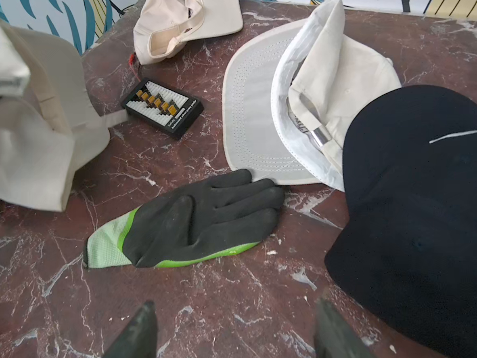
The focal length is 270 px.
Query: Looking at a see-through print of this image from the printed side, is the lifted cream cap located at (21, 137) to the right or left of the black cap located at (461, 214)?
Result: left
Query: If this photo were placed immediately to the right of another photo, would the black cap located at (461, 214) be closer to the join than to this photo's outer edge?
Result: no
Query: Would nudging the camera leftward bring the connector board located at (162, 108) closer to the middle of the view?
Result: yes
Query: To grab the lifted cream cap located at (21, 137), should the gripper head left or right in the camera's view?
Result: left
Query: In standard image coordinates, is the x value of the connector board located at (162, 108) greater than half the image width?
Result: no
Query: If objects in the photo were listed from top to bottom, which of the lifted cream cap located at (21, 137) or the black cap located at (461, 214) would come earlier?
Result: the lifted cream cap
